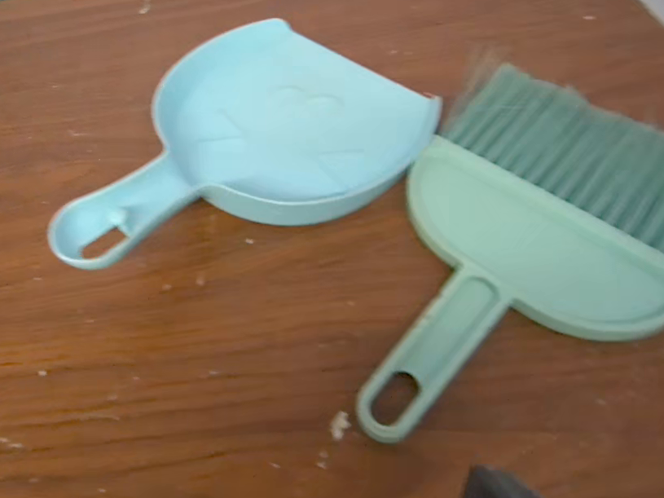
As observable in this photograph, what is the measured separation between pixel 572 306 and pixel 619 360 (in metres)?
0.024

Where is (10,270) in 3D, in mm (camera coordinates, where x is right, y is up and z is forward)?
(-177, -13, 273)

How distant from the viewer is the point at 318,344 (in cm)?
25.5

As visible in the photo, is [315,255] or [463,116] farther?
[463,116]

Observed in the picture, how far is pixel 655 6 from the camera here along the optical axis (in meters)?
0.382

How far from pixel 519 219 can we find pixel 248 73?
0.562ft

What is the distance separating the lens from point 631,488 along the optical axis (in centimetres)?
23.1

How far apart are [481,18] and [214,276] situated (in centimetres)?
23.8

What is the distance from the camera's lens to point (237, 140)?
0.301 m

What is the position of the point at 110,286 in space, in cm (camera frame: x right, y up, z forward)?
(-11.4, -1.9, 26.8)

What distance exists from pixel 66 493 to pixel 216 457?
0.065 metres

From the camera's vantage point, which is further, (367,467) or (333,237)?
(333,237)

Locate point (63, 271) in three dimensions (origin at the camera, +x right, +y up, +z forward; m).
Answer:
(-0.143, -0.012, 0.272)

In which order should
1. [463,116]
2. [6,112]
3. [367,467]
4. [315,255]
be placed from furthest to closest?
[6,112], [463,116], [315,255], [367,467]

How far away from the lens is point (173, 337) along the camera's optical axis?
10.03 inches

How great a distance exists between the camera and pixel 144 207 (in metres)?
0.257

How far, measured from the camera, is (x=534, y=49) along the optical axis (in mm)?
359

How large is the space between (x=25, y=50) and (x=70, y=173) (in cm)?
14.8

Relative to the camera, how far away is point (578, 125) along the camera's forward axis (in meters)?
0.313

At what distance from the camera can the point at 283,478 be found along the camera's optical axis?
22.6 cm

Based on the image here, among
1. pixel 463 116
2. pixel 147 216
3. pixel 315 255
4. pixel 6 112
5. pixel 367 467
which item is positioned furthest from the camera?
pixel 6 112

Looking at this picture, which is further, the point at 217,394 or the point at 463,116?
the point at 463,116

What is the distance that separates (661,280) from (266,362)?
16.2 centimetres
